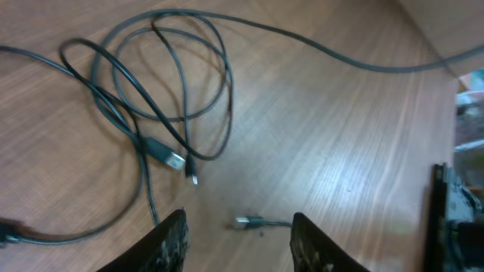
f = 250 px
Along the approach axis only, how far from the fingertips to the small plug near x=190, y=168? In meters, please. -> 0.120 m
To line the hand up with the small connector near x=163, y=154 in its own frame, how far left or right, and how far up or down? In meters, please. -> 0.068 m left, then 0.036 m down
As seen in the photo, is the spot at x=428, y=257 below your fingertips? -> yes
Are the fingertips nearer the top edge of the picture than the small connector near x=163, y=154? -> no
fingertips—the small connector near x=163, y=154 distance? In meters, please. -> 0.137 m
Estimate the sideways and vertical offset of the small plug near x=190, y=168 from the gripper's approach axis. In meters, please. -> 0.047 m left, then 0.055 m down
